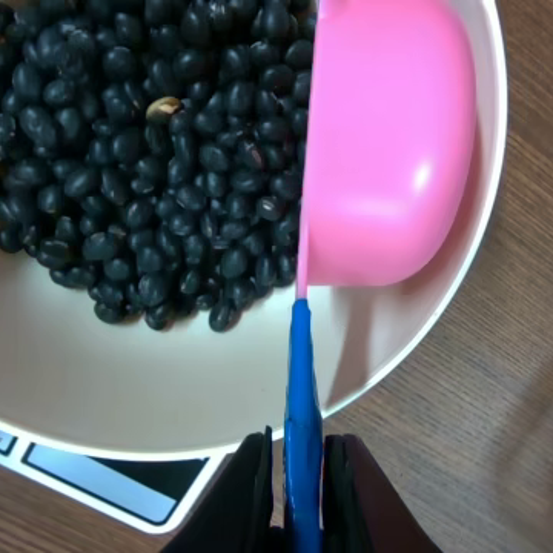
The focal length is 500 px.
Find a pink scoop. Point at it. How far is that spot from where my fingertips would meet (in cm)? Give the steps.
Where the fingertips would meet: at (304, 458), depth ≈ 9.5 cm
Pink scoop: at (390, 139), depth ≈ 10.9 cm
Ahead = object depth - fingertip depth = 10.9 - 9.5 = 1.4 cm
Right of the fingertips ≈ 1.9 cm
Down from the fingertips ≈ -6.5 cm
Straight-line distance = √(ahead² + right² + down²) = √(1.4² + 1.9² + (-6.5)²) = 6.9 cm
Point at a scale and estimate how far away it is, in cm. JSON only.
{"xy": [145, 492], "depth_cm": 21.6}
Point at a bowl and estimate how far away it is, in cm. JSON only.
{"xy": [120, 392], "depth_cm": 14.5}
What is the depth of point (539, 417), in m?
0.252
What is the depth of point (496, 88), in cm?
11.9
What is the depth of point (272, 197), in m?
0.165
